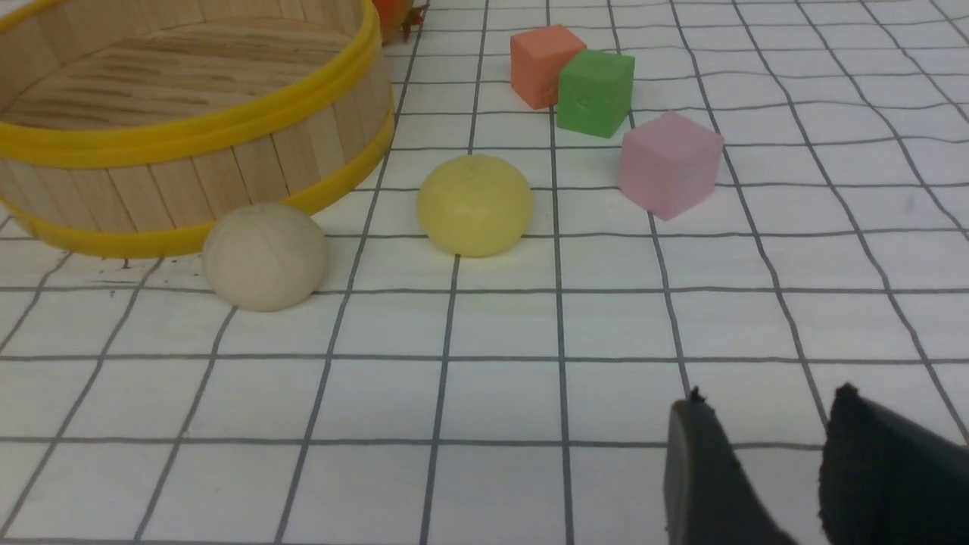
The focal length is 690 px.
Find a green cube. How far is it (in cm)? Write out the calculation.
Position in the image: (596, 74)
Edge pixels: (591, 135), (599, 52)
Size in pixels = √((599 - 591)² + (135 - 52)²) = 83 px
Actual size ≈ 4.7 cm
Depth = focal length × actual size / size in pixels = 690 × 4.7 / 83 = 39.1 cm
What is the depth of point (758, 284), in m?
0.31
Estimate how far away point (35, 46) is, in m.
0.41
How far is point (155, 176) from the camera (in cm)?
31.1
